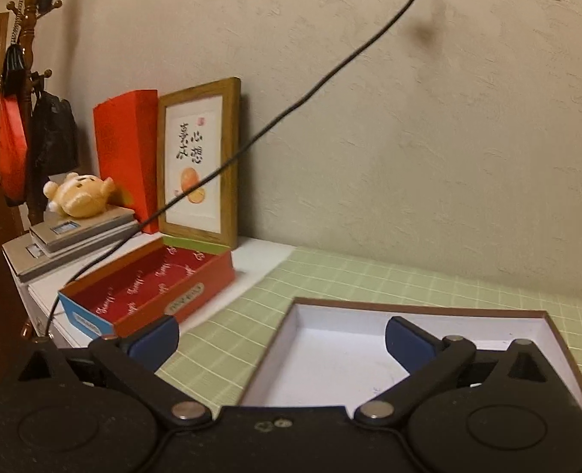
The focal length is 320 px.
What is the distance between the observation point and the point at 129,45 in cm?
73.7

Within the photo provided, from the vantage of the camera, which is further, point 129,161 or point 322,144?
point 129,161

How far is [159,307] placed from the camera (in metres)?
0.374

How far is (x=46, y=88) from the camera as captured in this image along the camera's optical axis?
3.702 ft

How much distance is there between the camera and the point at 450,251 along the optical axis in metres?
0.500

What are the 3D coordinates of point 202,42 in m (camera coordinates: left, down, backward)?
(0.197, -0.440, -0.610)

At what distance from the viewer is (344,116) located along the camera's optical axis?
1.710ft

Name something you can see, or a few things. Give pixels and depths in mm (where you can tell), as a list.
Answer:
- red upright box (127, 158): 723 mm
- red open box (150, 291)
- coat rack (28, 81)
- plush bear (77, 194): 672 mm
- black cable (292, 106)

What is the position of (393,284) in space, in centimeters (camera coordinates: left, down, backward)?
(-15.7, 7.2, -47.1)

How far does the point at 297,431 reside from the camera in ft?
0.180

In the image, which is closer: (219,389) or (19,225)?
(219,389)

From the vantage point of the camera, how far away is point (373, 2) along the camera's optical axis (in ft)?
1.369

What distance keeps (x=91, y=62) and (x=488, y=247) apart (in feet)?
4.264

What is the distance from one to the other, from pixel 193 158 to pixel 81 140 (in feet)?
2.467

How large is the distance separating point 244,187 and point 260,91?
0.207 m

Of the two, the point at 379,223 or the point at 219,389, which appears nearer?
the point at 219,389

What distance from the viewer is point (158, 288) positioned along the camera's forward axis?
1.670ft

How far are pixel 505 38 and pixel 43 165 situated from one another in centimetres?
130.1
